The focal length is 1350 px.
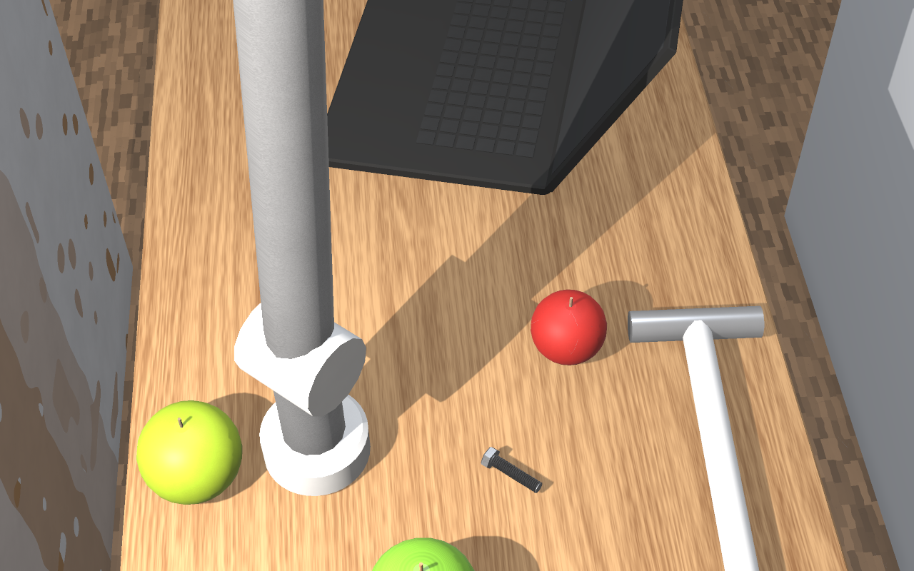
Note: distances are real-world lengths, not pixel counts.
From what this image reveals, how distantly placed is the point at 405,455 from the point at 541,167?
1.066 ft

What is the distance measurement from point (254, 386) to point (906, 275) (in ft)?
2.933

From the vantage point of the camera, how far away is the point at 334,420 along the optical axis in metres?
1.014

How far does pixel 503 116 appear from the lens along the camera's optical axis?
1.293 m

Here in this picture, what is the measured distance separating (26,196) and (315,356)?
0.695 m

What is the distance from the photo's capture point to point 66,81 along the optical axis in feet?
5.678

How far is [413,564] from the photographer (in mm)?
931

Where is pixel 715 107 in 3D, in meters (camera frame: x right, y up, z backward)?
(0.437, 0.301, -2.284)

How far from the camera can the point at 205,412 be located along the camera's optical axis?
3.341 ft

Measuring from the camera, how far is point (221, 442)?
1009mm

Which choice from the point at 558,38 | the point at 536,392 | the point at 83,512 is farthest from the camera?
the point at 83,512

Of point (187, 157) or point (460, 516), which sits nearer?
point (460, 516)

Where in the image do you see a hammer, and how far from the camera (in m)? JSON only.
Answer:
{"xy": [711, 409], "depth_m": 1.066}

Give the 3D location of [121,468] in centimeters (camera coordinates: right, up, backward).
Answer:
(-46.2, -25.2, -185.6)

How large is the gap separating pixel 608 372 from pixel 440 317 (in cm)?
15.2

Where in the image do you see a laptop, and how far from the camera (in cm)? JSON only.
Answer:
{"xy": [493, 86], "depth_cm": 131.8}

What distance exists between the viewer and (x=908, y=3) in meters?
1.571

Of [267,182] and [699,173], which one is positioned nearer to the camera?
[267,182]

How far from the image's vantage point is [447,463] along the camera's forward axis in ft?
3.500
